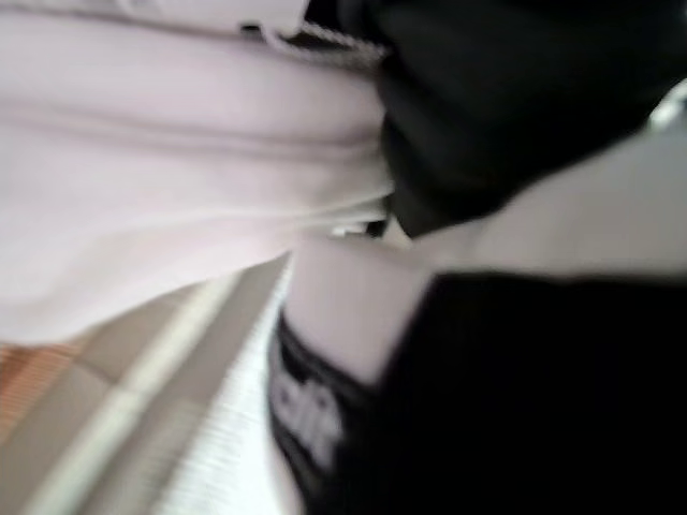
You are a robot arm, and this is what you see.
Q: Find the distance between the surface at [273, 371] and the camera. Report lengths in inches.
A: 3.1in or so.
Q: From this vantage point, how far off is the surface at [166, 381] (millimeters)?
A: The camera is 450mm from the surface at [166, 381].
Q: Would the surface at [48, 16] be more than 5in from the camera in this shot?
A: No
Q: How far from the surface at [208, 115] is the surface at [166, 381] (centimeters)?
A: They're about 45.9cm apart.
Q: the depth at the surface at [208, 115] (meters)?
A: 0.084m or so.
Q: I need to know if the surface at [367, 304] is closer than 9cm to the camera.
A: Yes
